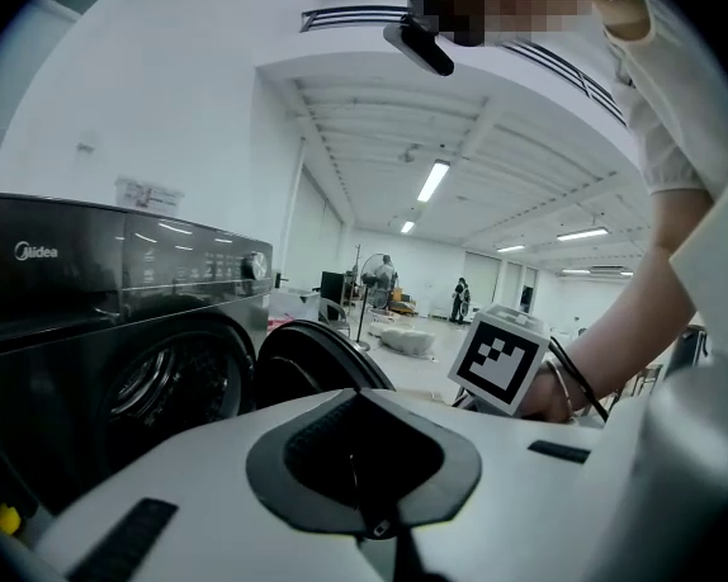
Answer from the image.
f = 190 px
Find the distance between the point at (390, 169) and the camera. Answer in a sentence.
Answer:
The point at (390, 169) lies at roughly 284 cm from the camera.
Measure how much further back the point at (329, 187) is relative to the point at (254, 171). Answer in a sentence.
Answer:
From the camera, the point at (329, 187) is more distant than the point at (254, 171) by 200 cm.
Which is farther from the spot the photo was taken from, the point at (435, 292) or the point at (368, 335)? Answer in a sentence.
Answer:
Checking the point at (435, 292) against the point at (368, 335), the farther from the camera turns out to be the point at (435, 292).
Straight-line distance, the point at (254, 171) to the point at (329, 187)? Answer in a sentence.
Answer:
The distance of the point at (254, 171) from the point at (329, 187) is about 224 cm.
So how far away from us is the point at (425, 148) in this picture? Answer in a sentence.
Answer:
The distance between the lens and the point at (425, 148) is 216 cm.
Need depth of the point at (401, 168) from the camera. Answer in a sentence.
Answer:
The photo places the point at (401, 168) at a depth of 275 cm.
